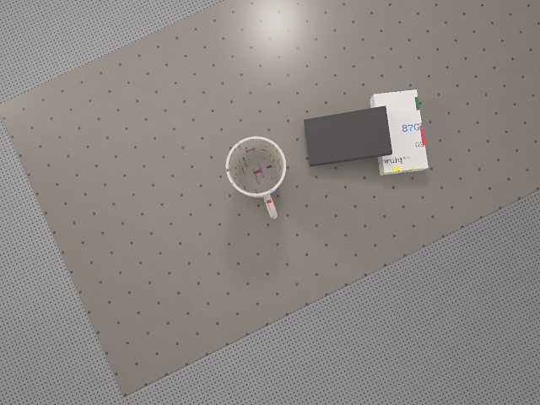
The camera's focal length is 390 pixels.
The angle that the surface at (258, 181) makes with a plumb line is 90 deg.
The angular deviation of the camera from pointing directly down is 5 deg.
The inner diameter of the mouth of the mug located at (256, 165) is 7.7 cm.
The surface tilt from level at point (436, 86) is 0 deg.
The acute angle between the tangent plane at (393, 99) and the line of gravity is 90 deg.
